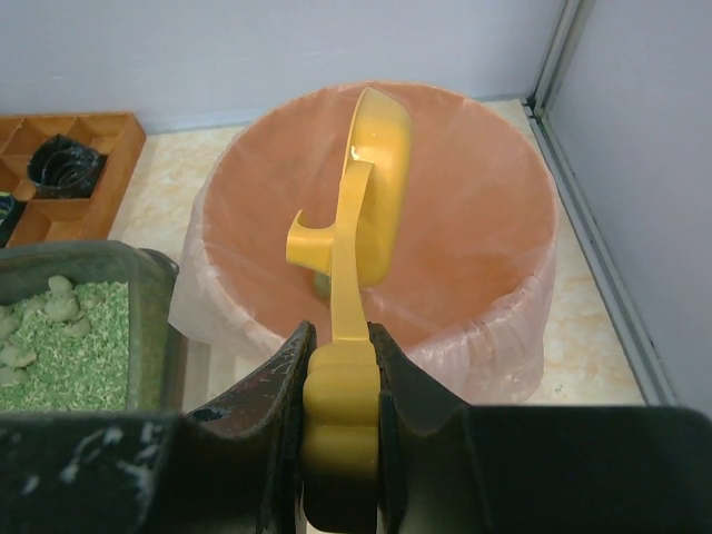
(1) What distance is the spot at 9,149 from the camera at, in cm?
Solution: 62.8
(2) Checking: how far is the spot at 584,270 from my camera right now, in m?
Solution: 0.529
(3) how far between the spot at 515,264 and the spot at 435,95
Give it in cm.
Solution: 15.0
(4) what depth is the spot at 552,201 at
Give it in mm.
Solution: 276
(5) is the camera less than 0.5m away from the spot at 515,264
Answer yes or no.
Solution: Yes
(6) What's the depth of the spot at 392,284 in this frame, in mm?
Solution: 434
